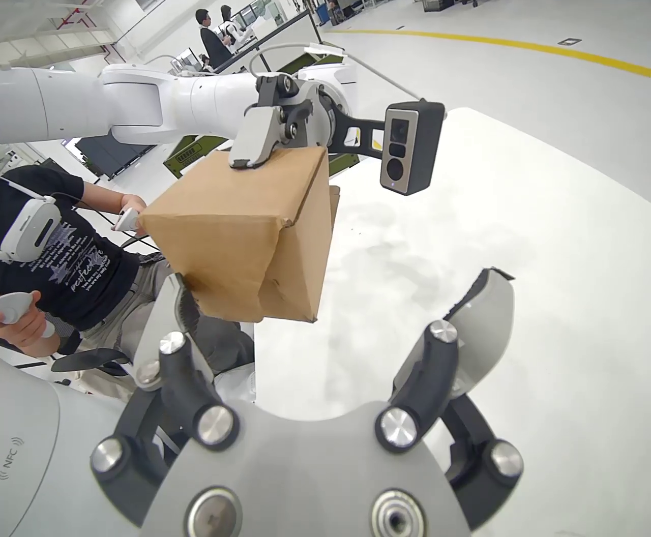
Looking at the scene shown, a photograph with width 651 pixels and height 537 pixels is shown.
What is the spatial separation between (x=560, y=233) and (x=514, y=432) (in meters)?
0.25

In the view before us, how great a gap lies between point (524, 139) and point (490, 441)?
529 mm

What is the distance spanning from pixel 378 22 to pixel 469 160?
4.59 metres

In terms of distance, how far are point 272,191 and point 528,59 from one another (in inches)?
92.49

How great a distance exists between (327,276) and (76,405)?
389 mm

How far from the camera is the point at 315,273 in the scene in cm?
14.9

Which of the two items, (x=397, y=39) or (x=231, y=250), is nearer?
(x=231, y=250)

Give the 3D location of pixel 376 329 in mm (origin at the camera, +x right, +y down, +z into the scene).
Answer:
(90, 103, 347)

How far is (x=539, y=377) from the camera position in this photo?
227 millimetres

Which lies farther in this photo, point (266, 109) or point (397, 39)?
point (397, 39)

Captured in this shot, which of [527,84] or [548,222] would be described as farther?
[527,84]

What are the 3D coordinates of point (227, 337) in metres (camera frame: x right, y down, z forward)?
(-0.246, 0.230, 0.701)

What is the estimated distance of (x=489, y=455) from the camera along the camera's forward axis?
0.06 m

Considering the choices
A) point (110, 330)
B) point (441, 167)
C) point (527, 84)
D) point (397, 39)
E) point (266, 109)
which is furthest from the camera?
point (397, 39)

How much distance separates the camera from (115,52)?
4351 mm

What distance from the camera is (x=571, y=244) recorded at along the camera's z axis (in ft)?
0.90

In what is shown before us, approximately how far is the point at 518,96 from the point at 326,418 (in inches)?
75.56

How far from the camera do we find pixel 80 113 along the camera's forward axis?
30.6 cm

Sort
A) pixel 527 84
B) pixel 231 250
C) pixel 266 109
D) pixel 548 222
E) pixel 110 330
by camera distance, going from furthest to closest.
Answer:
pixel 527 84 > pixel 110 330 > pixel 548 222 > pixel 266 109 > pixel 231 250

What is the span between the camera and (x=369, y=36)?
10.577ft

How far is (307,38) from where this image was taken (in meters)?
1.29

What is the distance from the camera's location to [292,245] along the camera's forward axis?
114 millimetres

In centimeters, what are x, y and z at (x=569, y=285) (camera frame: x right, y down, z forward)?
(29.7, 3.2, 25.5)
